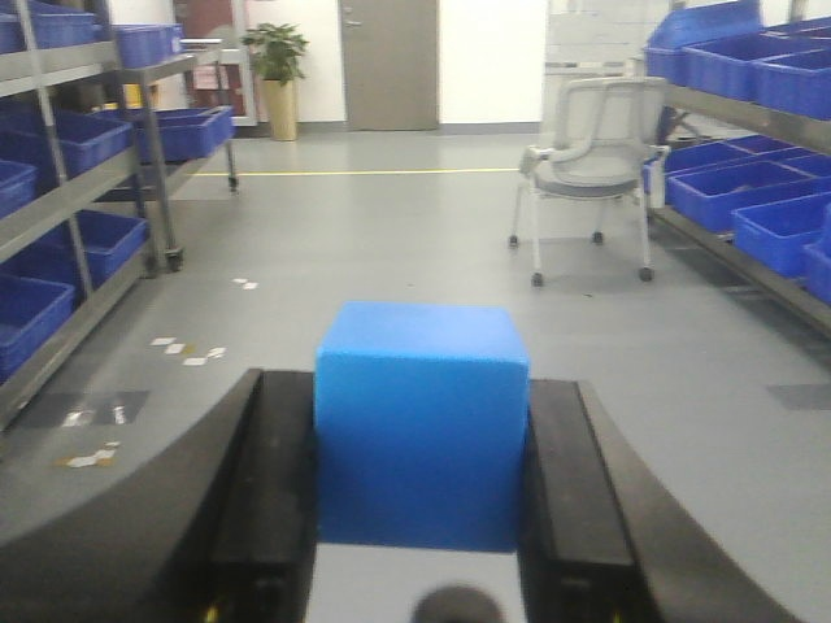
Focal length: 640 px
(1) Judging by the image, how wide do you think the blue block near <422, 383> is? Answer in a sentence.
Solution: From the image, the width of the blue block near <422, 383> is estimated at 1.2 inches.
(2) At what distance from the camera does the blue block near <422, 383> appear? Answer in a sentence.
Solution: From the lens, the blue block near <422, 383> is about 3.8 inches away.
